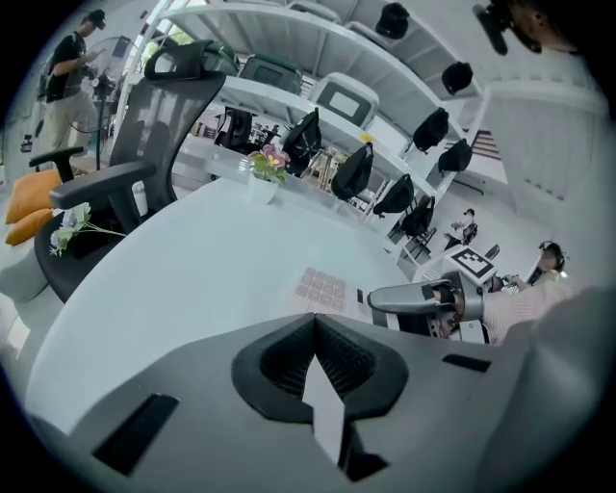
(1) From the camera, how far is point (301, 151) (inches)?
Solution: 19.9 in
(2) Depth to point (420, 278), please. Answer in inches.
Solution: 37.4 in
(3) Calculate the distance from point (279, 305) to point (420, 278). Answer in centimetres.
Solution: 118.9 cm
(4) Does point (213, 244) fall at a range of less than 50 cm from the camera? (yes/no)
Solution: yes
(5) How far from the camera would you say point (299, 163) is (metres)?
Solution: 0.550 m
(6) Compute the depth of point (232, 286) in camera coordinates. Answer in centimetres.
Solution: 16.1 cm
